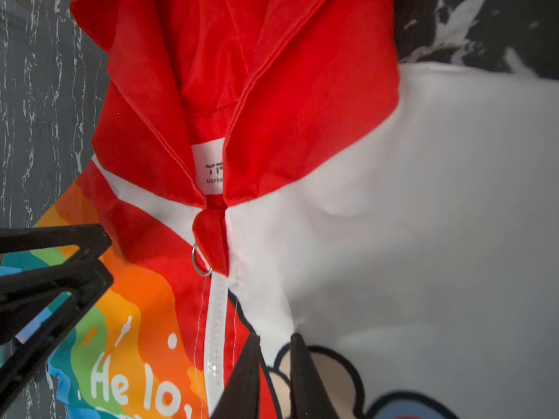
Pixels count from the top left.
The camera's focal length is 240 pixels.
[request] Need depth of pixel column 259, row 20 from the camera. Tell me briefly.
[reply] The depth is 10.8 centimeters.
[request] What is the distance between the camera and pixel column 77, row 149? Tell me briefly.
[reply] Maybe 24.8 centimeters.
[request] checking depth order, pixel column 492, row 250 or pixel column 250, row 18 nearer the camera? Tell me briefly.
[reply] Looks like pixel column 492, row 250.
